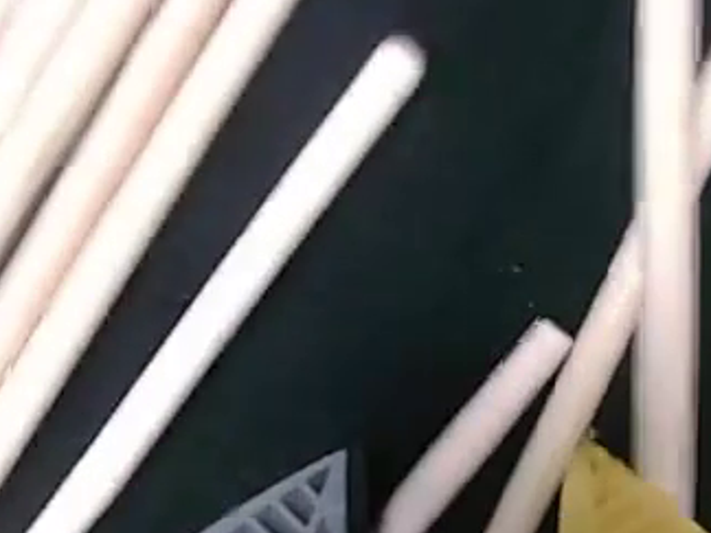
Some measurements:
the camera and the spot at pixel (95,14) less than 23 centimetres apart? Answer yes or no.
yes
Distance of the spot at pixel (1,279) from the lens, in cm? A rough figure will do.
11 centimetres
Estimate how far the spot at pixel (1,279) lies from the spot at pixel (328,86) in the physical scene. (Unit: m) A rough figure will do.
0.04 metres
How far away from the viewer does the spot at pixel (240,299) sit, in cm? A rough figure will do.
11 centimetres
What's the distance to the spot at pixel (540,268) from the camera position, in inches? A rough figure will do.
4 inches
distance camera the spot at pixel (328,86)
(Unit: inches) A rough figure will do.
4 inches
